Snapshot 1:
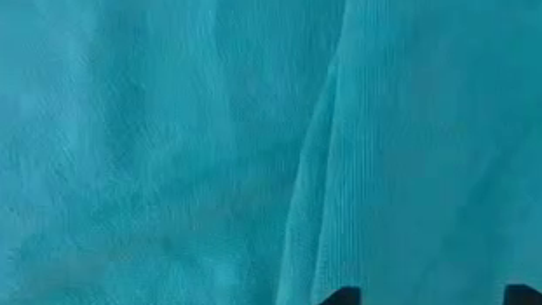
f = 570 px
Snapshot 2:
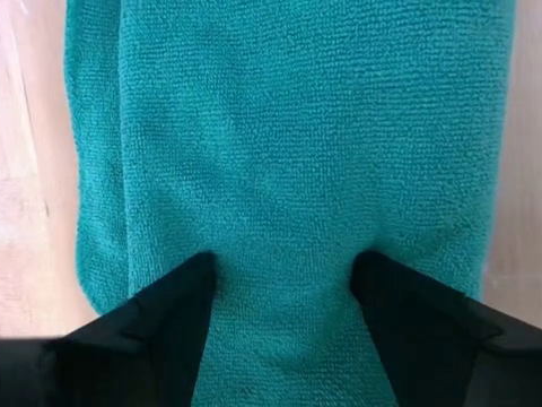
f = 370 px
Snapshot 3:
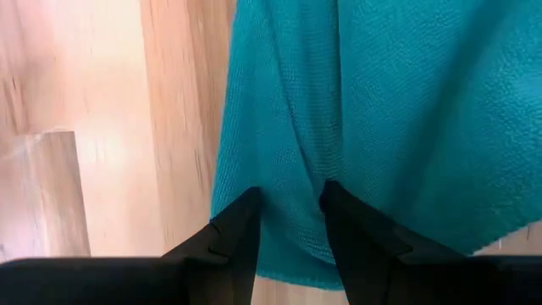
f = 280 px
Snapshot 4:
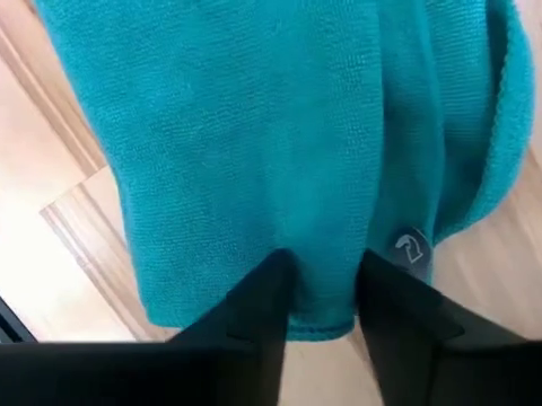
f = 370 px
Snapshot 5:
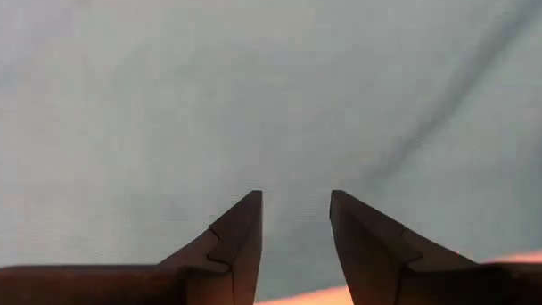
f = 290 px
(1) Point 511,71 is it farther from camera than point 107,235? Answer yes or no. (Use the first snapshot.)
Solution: No
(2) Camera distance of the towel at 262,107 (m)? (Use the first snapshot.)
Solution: 0.17
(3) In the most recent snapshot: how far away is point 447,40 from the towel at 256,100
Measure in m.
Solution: 0.11
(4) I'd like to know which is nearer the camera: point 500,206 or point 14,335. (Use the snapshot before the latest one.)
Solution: point 500,206
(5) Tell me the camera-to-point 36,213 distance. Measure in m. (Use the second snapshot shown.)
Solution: 0.13
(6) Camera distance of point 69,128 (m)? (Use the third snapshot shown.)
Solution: 0.11
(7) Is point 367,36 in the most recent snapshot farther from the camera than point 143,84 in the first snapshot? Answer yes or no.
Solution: No
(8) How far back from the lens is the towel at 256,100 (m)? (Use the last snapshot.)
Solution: 0.17
